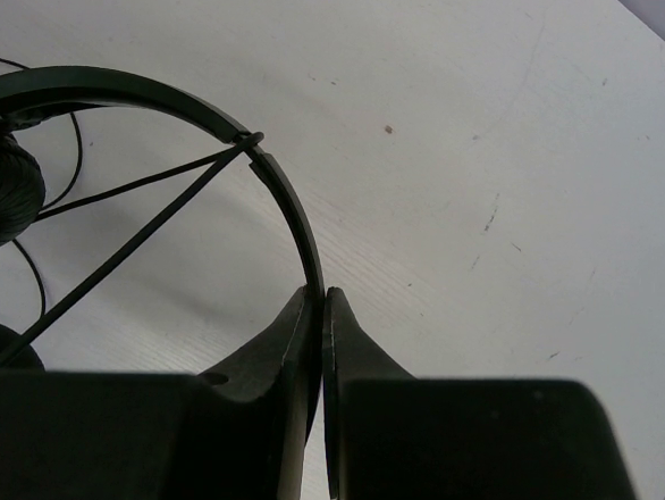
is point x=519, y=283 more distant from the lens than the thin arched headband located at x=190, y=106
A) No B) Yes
B
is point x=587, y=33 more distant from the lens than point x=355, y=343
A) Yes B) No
A
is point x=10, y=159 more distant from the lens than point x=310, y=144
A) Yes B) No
B
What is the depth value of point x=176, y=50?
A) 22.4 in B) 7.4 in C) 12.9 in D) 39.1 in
C
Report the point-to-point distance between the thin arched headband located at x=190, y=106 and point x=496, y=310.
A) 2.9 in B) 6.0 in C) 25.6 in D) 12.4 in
D
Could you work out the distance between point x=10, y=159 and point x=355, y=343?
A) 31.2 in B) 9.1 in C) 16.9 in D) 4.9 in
D
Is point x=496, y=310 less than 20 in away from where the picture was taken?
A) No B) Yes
B
